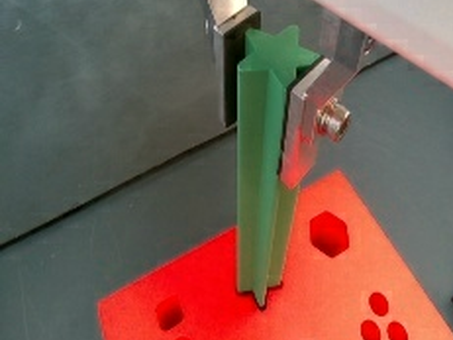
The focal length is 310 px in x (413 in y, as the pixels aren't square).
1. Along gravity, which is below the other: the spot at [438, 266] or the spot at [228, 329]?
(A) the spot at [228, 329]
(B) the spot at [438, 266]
B
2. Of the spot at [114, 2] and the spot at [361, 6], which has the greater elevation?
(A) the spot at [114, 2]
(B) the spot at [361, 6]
B
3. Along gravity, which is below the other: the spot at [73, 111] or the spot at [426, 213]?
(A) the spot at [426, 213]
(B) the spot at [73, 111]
A
